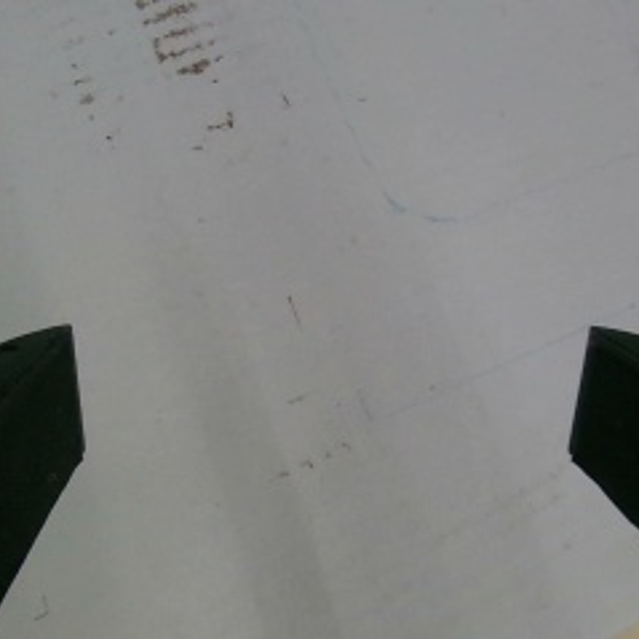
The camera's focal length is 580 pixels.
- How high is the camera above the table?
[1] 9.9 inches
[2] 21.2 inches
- 1
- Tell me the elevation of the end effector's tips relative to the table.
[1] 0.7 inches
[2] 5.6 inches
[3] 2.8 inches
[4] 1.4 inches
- 2
